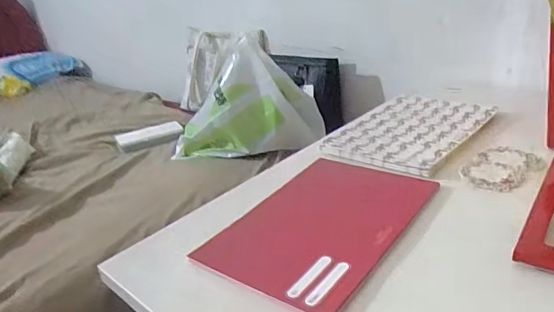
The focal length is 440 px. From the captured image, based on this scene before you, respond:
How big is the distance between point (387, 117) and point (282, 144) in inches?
10.17

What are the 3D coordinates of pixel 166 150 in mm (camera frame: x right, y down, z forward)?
(-273, -13, 1093)

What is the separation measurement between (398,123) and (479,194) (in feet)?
0.75

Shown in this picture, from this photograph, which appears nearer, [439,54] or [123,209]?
[123,209]

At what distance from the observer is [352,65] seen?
3.515 feet

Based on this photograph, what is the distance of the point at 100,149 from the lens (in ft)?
3.68

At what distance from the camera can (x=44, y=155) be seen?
1.01 m

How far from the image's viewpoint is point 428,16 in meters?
0.95

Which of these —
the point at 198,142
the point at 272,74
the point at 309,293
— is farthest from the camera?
the point at 198,142

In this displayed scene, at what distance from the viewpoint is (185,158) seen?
1.00 metres

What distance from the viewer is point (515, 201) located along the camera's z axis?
0.49 meters

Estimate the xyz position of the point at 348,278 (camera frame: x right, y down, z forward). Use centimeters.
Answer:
(6.7, 11.4, 41.1)

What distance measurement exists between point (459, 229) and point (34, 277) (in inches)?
23.38

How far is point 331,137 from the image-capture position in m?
0.69

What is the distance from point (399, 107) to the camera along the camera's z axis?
778mm

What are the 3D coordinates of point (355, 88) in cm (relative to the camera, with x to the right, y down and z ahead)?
(19.0, -16.2, 107.2)

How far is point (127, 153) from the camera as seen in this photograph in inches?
42.51

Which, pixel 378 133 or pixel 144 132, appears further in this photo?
pixel 144 132

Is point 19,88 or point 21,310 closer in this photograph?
point 21,310

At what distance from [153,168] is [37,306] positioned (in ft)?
1.23

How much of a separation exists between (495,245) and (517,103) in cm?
47.6

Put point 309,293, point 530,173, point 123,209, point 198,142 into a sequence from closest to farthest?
1. point 309,293
2. point 530,173
3. point 123,209
4. point 198,142

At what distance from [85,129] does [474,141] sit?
3.588 feet
